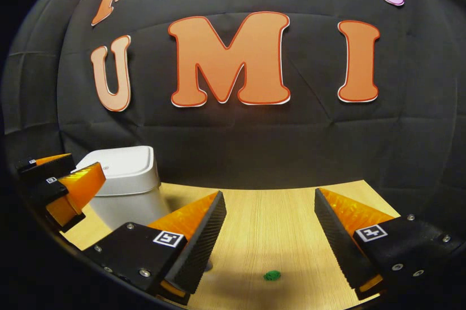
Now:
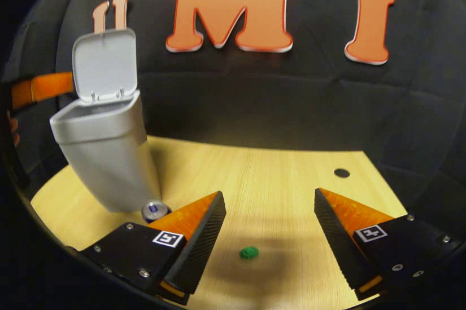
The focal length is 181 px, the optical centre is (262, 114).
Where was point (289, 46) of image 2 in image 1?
[287, 98]
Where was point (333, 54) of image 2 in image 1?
[327, 99]
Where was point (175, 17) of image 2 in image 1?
[177, 72]
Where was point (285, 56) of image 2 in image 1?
[285, 106]
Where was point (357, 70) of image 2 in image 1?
[351, 109]
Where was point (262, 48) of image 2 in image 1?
[263, 102]
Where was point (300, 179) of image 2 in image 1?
[308, 213]
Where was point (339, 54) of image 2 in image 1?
[333, 99]
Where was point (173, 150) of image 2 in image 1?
[185, 195]
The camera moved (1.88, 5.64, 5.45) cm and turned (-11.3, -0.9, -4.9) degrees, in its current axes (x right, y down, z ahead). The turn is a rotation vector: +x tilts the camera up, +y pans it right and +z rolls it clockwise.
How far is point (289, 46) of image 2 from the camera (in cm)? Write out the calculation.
Same point in image 1: (287, 98)
Lens distortion: too large to triangulate
Depth by eye ≈ 47.0 cm
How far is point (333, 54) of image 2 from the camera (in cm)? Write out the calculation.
Same point in image 1: (327, 99)
Lens distortion: too large to triangulate
Depth by eye ≈ 47.7 cm
